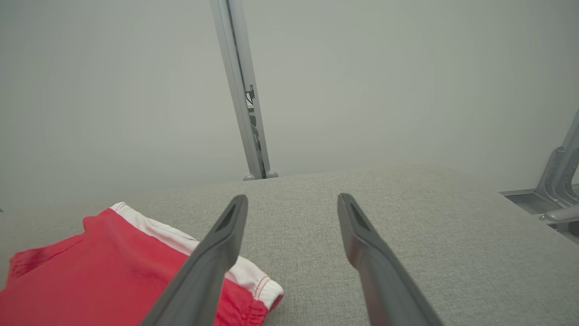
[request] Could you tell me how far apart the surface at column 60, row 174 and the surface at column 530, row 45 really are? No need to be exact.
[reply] 1.43 m
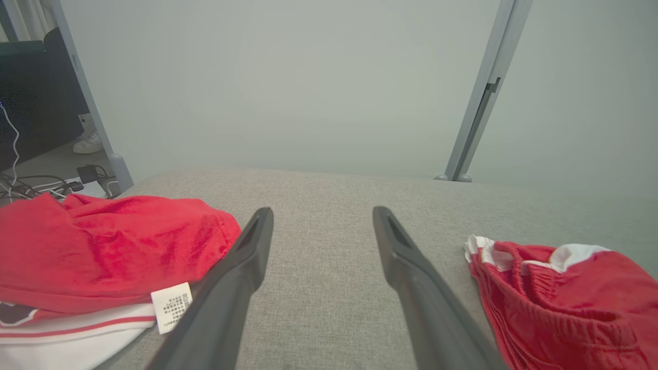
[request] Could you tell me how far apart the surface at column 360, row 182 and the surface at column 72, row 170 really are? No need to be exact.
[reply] 1.40 m
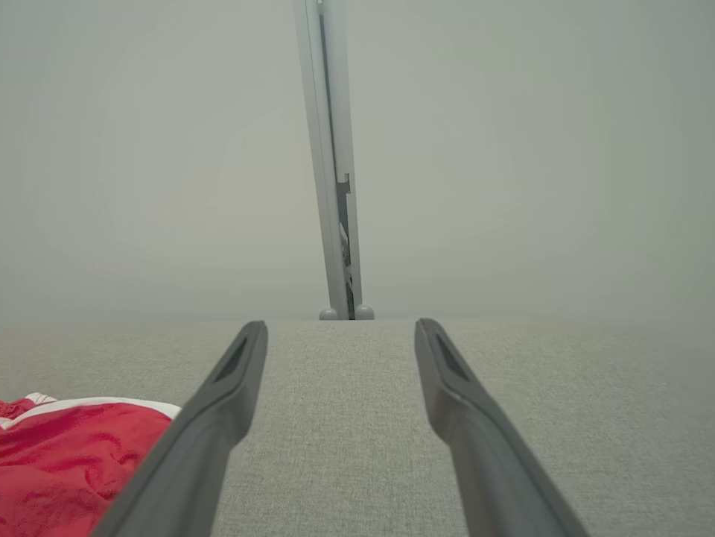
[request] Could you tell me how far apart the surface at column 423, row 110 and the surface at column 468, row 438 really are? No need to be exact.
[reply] 0.62 m
